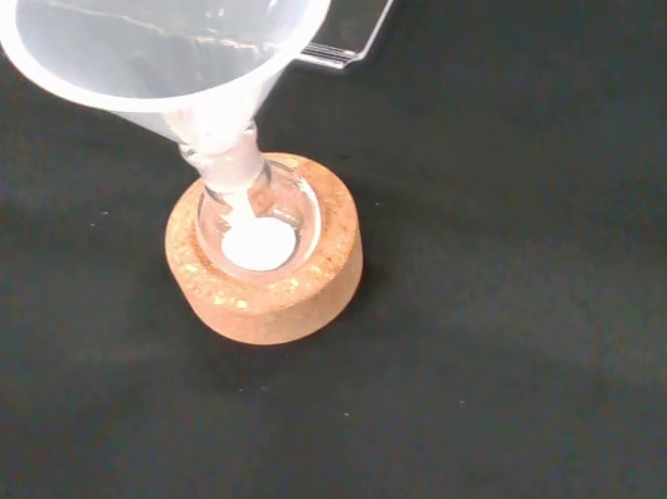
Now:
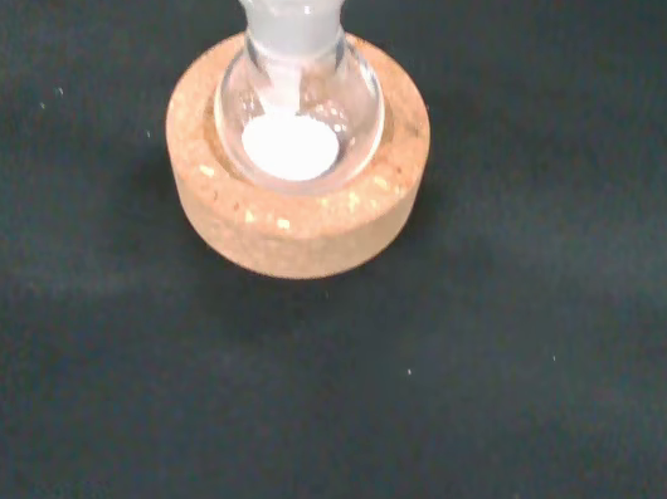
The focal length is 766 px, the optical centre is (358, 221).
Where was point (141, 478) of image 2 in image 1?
[144, 493]
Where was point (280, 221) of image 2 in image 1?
[239, 303]
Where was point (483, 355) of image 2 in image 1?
[404, 398]
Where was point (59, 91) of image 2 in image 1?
[105, 213]
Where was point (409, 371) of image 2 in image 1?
[345, 413]
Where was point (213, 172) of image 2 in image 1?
[195, 269]
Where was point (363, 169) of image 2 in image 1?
[306, 259]
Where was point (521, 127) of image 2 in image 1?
[451, 216]
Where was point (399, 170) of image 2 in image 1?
[329, 259]
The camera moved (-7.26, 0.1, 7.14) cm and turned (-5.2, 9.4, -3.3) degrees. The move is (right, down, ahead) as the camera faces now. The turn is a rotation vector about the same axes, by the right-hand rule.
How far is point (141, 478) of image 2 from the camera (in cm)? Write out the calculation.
Match in image 1: (144, 493)
Lens distortion: small
Corrected for the turn = (144, 493) rotated by (5.2, -9.4, 3.3) degrees = (-5, 415)
Disparity in x = -5 - 141 = -146 px
Pixels from centre = -5 - 358 = -363 px
Depth = (focal length · move right - pixels from centre · move ahead) / disparity = (766 · (-7.26) - (-363) · 7.14) / (-146) = (-5561.16 - (-2591.82)) / (-146) = -2969.34 / (-146) = 20.3 cm
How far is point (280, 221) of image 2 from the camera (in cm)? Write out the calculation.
Match in image 1: (239, 303)
Lens distortion: small
Corrected for the turn = (239, 303) rotated by (5.2, -9.4, 3.3) degrees = (104, 224)
Disparity in x = 104 - 280 = -176 px
Pixels from centre = 104 - 358 = -254 px
Depth = (focal length · move right - pixels from centre · move ahead) / disparity = (766 · (-7.26) - (-254) · 7.14) / (-176) = (-5561.16 - (-1813.56)) / (-176) = -3747.6 / (-176) = 21.3 cm
